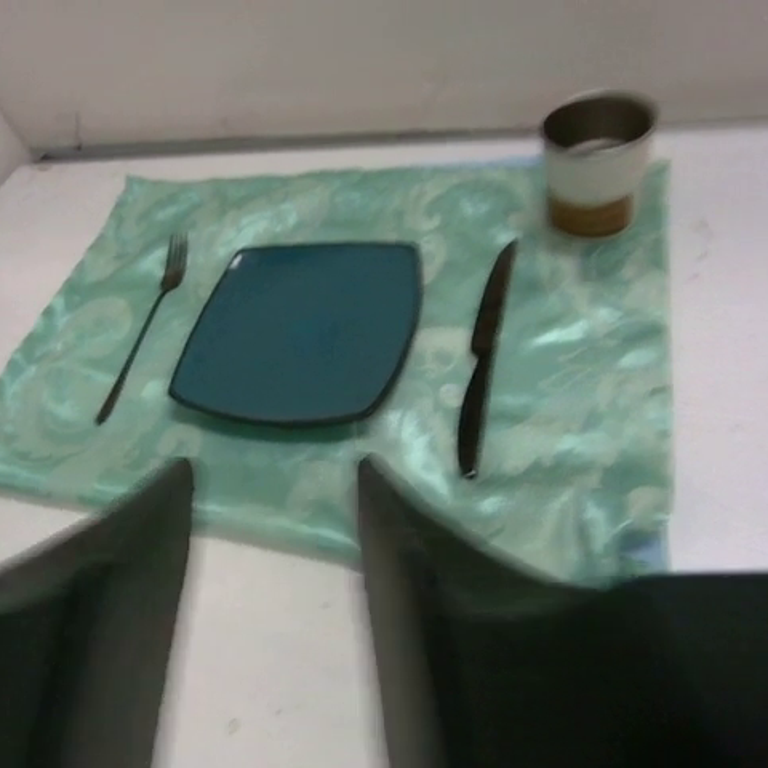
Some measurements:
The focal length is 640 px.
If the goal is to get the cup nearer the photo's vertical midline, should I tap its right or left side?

right

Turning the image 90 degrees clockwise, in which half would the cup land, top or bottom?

bottom

